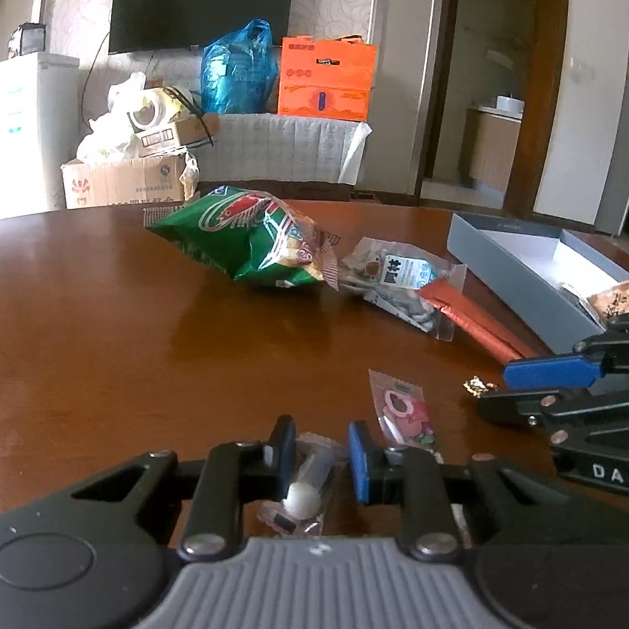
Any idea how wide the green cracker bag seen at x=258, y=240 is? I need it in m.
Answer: ~0.07 m.
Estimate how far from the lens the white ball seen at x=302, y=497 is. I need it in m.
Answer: ~0.13 m.
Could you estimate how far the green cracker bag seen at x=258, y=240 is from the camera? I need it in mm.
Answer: ~264 mm.
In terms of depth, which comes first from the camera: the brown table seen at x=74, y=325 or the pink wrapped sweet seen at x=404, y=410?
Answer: The pink wrapped sweet.
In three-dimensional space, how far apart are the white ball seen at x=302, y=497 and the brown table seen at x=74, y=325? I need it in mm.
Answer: ~205 mm.
